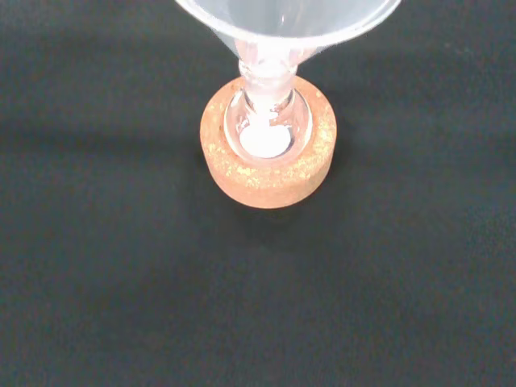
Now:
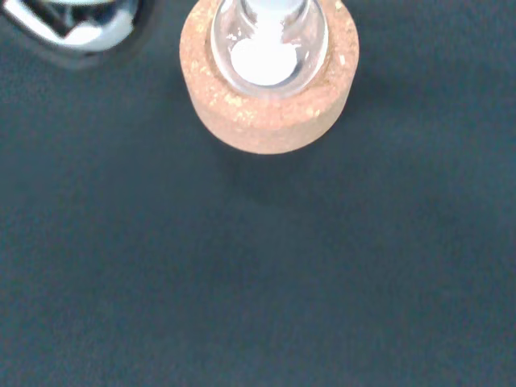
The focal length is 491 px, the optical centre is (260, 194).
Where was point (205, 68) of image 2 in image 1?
[221, 148]
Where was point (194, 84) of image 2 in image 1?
[213, 160]
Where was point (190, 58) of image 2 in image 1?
[209, 141]
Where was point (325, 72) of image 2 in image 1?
[312, 145]
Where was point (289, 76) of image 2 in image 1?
[285, 150]
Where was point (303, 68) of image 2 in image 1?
[295, 143]
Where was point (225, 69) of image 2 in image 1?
[236, 148]
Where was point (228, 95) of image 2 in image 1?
[239, 167]
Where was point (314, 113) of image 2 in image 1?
[306, 176]
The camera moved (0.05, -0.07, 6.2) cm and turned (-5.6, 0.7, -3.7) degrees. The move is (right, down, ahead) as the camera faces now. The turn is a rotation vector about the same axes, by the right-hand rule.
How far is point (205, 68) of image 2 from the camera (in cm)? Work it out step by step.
In image 1: (221, 148)
Lens distortion: small
Without the rotation = (221, 148) rotated by (5.6, -0.7, 3.7) degrees = (219, 96)
Parallax in y = 96 - 68 = 28 px
Pixels from centre = 96 - 194 = -98 px
Depth = (focal length * move down - pixels from centre * move ahead) / parallax = (491 * (-0.07) - (-98) * 6.2) / 28 = (-34.37 - (-607.6)) / 28 = 573.23 / 28 = 20.5 cm
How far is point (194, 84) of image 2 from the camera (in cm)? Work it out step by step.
In image 1: (213, 160)
Lens distortion: small
Without the rotation = (213, 160) rotated by (5.6, -0.7, 3.7) degrees = (210, 108)
Parallax in y = 108 - 84 = 24 px
Pixels from centre = 108 - 194 = -86 px
Depth = (focal length * move down - pixels from centre * move ahead) / parallax = (491 * (-0.07) - (-86) * 6.2) / 24 = (-34.37 - (-533.2)) / 24 = 498.83 / 24 = 20.8 cm
